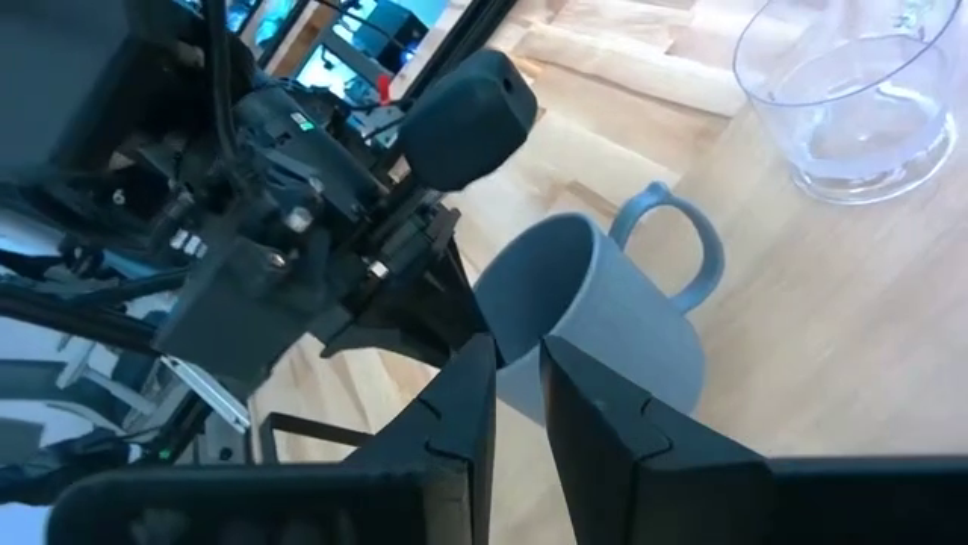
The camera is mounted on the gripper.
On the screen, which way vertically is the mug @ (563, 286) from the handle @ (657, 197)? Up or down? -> down
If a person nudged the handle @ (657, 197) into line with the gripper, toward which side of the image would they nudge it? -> left
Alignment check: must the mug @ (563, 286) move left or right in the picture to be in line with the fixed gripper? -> left
